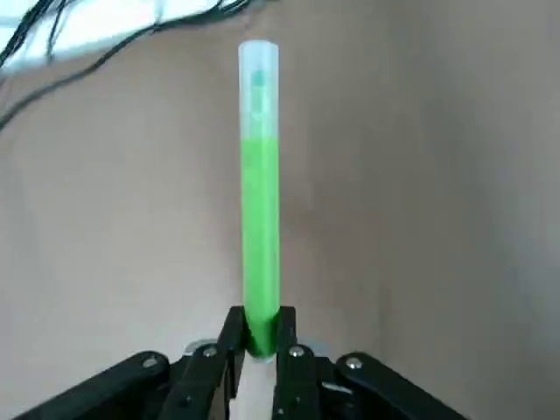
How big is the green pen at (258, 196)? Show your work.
True size ~ 12.7 cm
Edge pixels: (258, 40), (259, 356)
Apparent size = sqrt((259 - 258)**2 + (356 - 40)**2) = 316 px
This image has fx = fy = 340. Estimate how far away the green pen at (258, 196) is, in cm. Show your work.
Distance from the camera = focal length * true size / apparent size = 340 * 12.7 / 316 = 13.7 cm
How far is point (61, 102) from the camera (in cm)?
36.6
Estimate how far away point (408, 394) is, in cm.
8.8
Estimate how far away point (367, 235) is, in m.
0.36
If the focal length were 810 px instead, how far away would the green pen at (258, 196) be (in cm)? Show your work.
Distance from the camera = focal length * true size / apparent size = 810 * 12.7 / 316 = 32.6 cm
